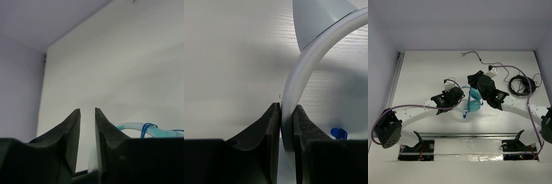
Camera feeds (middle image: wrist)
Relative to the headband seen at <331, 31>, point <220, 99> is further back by 123 mm.
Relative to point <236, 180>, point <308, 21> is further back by 75 mm.
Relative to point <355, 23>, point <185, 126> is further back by 126 mm.
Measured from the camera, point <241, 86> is 239 mm away.
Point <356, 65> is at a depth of 241 mm.
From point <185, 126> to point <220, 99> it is 53 mm.
